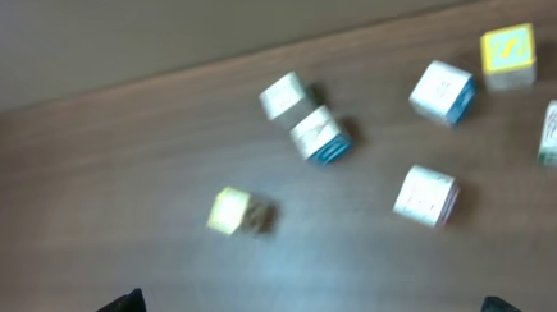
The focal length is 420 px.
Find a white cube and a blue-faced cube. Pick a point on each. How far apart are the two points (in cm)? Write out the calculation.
White cube: pixel (427, 196), depth ≈ 27.8 cm
Blue-faced cube: pixel (441, 96), depth ≈ 29.1 cm
Difference in the image plane ≈ 7.0 cm
Depth difference = 29.1 - 27.8 = 1.3 cm
Total distance = √(difference in the image plane² + depth difference²) = √(7.0² + 1.3²) = 7.1 cm
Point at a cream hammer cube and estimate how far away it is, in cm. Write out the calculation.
Location: (507, 44)
Edge pixels: (505, 28), (512, 87)
Size in pixels = √((512 - 505)² + (87 - 28)²) = 59 px
Actual size ≈ 4.1 cm
Distance = focal length × actual size / size in pixels = 420 × 4.1 / 59 = 29.2 cm
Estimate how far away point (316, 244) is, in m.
0.340
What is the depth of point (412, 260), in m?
0.302
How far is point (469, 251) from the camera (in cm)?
28.6
